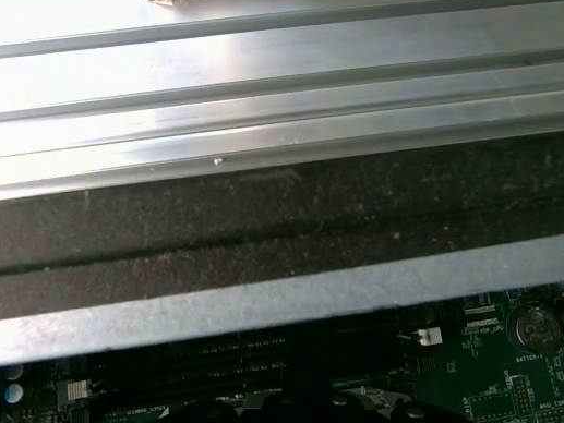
From the lens, pixel column 379, row 325 is about 0.19 meters away.
The distance from the camera to pixel column 198, row 341 is 0.19 meters.
The scene depth at pixel column 342, row 86 is 0.24 meters.
The camera sees pixel column 539, row 385 at a depth of 0.20 meters.
The direct distance between pixel column 342, row 86 and pixel column 539, row 385 works out to 0.18 meters.
